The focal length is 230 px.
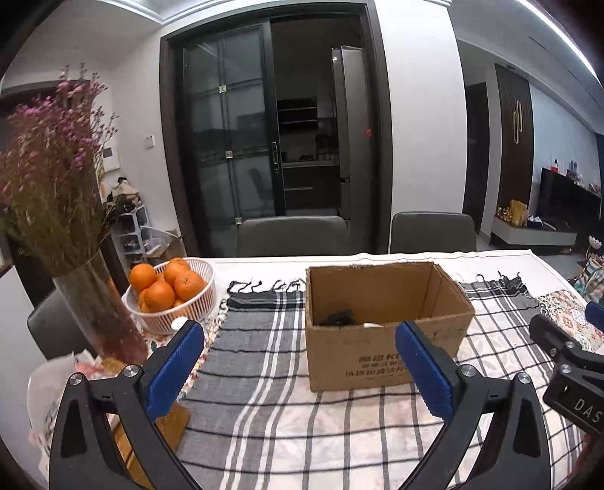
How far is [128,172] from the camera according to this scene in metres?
1.436

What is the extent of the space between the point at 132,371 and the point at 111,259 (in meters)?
2.012

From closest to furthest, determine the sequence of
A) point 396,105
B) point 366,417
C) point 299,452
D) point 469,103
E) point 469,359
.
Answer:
1. point 299,452
2. point 366,417
3. point 469,359
4. point 396,105
5. point 469,103

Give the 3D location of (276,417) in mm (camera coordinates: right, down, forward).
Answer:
(-35, 241, 286)

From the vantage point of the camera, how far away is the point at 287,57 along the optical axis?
249.4cm

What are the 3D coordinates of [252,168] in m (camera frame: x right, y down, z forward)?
(-0.322, -0.608, 1.503)

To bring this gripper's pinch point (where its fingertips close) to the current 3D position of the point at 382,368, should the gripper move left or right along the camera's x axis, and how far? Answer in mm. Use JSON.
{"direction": "right", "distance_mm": 118}

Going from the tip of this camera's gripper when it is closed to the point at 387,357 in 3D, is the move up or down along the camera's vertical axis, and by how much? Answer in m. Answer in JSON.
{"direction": "down", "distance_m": 0.099}

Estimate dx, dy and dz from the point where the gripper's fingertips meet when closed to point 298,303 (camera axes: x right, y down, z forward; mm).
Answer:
(-2, 75, 397)

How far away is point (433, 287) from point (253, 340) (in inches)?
13.99

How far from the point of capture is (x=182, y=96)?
1.247 metres

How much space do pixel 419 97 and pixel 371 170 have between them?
2.158 ft

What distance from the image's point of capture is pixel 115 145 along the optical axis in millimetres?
1307

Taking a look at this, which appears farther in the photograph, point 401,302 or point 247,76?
point 247,76

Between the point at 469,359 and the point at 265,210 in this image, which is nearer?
the point at 469,359

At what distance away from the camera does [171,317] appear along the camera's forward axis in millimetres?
423

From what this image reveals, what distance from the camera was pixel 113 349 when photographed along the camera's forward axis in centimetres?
31.3

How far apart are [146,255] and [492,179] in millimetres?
3690

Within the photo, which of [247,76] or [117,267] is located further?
[117,267]

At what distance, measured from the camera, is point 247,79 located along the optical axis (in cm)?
119.5

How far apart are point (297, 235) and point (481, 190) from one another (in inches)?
115.83

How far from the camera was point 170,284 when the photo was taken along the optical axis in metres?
0.467

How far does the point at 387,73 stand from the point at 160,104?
5.103 ft

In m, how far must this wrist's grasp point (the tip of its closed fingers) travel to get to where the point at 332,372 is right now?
0.207

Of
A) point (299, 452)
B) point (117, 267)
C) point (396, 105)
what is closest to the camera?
point (299, 452)

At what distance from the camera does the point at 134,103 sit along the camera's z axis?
3.806 feet

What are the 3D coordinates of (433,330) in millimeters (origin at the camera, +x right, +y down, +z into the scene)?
(167, 93, 245)
